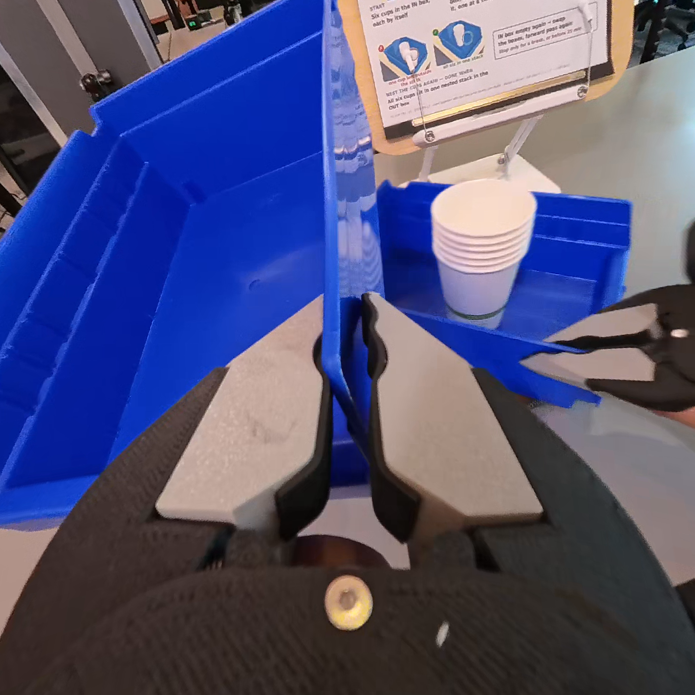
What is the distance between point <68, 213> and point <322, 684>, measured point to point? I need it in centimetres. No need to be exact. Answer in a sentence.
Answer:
A straight line from point <68, 213> to point <322, 684> would be 31 centimetres long.
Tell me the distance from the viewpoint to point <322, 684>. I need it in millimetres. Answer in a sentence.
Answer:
Point <322, 684> has a depth from the camera of 45 millimetres.
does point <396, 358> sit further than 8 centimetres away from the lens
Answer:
yes
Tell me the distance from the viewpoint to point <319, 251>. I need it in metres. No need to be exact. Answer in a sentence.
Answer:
Point <319, 251> is at a depth of 0.26 metres.
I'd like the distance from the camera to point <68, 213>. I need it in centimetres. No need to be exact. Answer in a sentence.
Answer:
The estimated depth of point <68, 213> from the camera is 26 centimetres.
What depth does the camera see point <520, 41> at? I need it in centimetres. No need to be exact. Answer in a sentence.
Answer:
The range from the camera to point <520, 41> is 43 centimetres.
